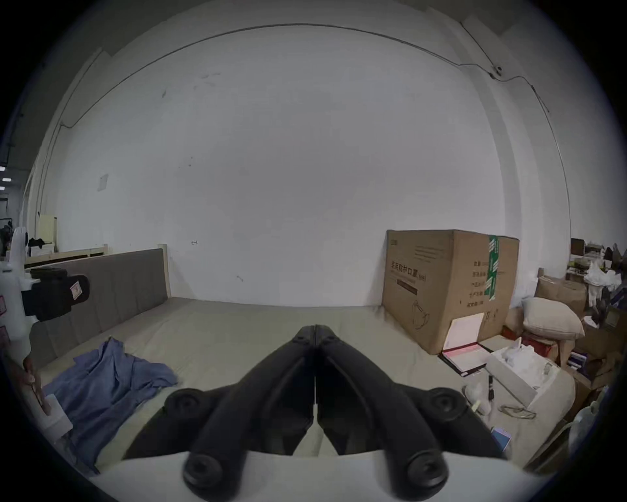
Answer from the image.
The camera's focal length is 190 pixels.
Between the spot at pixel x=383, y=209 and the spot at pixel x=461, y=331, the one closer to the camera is the spot at pixel x=461, y=331.
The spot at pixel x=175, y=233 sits 42.0 inches from the camera.
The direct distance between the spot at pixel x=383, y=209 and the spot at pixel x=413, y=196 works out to 9.8 inches.
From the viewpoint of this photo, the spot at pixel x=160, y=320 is 28.4 inches away.
